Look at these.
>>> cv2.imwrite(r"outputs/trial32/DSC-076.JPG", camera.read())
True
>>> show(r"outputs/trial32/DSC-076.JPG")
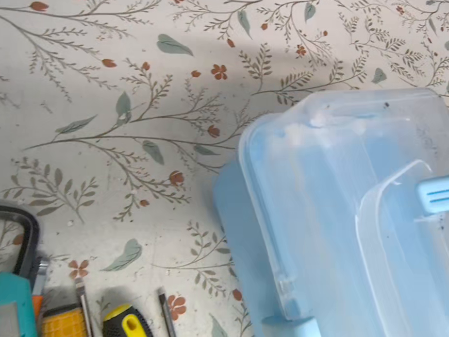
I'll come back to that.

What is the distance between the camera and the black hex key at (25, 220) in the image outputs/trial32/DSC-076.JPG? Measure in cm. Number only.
25.1
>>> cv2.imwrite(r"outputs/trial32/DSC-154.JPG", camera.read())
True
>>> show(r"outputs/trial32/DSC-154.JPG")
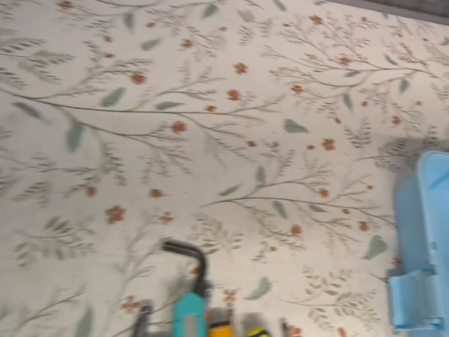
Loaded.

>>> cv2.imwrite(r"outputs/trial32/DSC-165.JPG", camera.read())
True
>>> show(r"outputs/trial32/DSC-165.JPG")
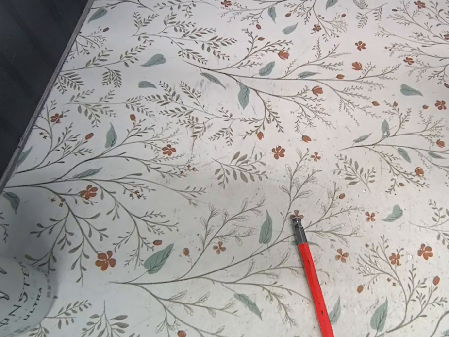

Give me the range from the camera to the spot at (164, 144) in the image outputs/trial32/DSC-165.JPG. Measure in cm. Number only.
41.6
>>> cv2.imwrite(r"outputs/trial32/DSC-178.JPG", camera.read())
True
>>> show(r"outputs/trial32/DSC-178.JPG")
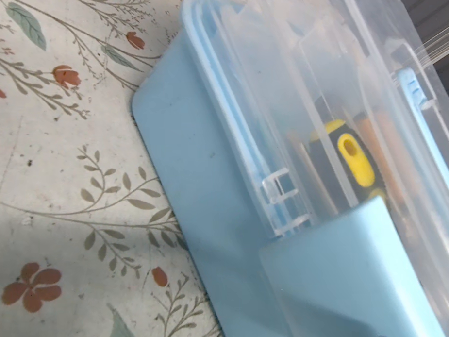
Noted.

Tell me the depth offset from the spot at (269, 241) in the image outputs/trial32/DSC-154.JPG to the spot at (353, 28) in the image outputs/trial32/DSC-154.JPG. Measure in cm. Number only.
13.0
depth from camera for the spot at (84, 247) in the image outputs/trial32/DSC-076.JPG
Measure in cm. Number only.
25.8
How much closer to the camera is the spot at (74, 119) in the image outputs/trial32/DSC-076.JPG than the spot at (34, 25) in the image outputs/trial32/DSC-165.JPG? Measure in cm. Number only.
22.7
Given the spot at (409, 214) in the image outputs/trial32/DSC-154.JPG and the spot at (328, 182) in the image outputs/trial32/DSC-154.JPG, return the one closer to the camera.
spot at (409, 214) in the image outputs/trial32/DSC-154.JPG
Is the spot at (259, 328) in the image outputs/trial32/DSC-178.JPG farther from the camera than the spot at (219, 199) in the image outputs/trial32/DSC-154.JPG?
No
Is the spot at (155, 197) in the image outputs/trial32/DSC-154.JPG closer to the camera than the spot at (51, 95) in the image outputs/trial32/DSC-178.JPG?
No
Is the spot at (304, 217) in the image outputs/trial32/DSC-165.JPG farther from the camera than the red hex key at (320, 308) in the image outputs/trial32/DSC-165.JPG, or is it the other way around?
spot at (304, 217) in the image outputs/trial32/DSC-165.JPG
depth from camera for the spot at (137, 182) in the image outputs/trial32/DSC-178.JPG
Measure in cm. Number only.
18.5
